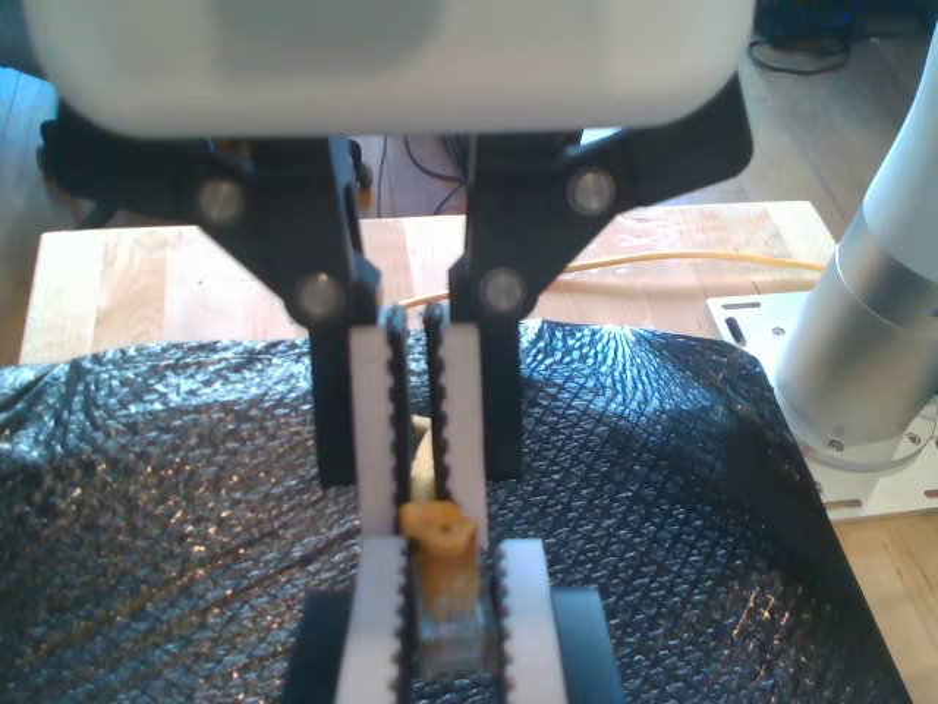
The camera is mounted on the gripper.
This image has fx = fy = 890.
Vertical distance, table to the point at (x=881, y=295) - 12.0 centimetres
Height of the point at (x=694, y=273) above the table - 0.0 centimetres
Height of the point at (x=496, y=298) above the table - 34.1 centimetres
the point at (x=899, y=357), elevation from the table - 8.7 centimetres
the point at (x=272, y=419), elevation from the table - 8.3 centimetres
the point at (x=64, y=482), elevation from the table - 8.1 centimetres
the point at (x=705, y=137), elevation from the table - 36.7 centimetres
